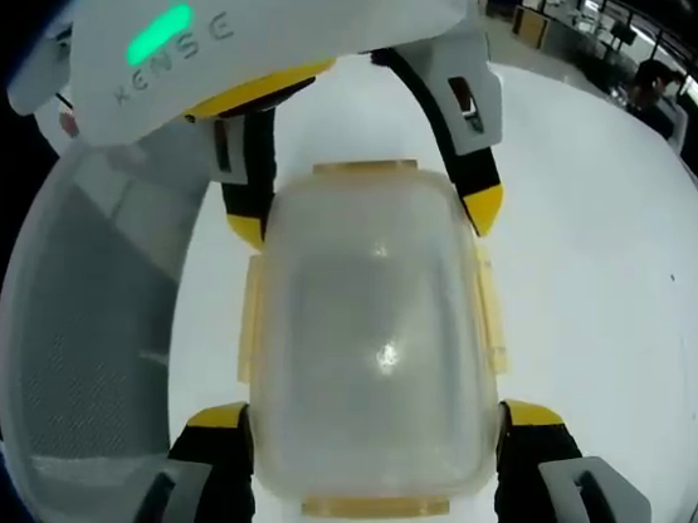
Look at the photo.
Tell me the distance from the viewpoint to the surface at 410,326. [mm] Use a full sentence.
In camera coordinates, the surface at 410,326 has a depth of 108 millimetres.
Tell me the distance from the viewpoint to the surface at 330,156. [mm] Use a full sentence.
In camera coordinates, the surface at 330,156 has a depth of 259 millimetres.
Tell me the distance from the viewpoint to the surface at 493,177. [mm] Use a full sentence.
In camera coordinates, the surface at 493,177 has a depth of 102 millimetres.
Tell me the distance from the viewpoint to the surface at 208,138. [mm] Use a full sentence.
In camera coordinates, the surface at 208,138 has a depth of 104 millimetres.
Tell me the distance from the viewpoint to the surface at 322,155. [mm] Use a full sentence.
In camera coordinates, the surface at 322,155 has a depth of 262 millimetres.
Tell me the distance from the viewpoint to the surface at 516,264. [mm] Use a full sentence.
In camera coordinates, the surface at 516,264 has a depth of 188 millimetres.
